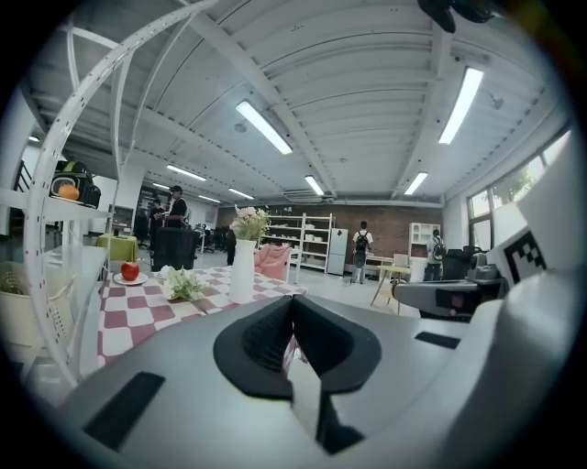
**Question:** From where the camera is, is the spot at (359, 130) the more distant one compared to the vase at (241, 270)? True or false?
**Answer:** true

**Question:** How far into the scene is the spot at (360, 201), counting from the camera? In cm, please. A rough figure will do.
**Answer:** 455 cm

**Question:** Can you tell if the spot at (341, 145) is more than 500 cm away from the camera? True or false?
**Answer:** false

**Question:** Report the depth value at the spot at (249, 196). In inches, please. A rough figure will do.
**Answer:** 221 in

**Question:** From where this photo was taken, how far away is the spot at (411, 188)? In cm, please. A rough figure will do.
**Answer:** 273 cm

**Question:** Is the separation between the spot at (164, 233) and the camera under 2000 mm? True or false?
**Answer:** true

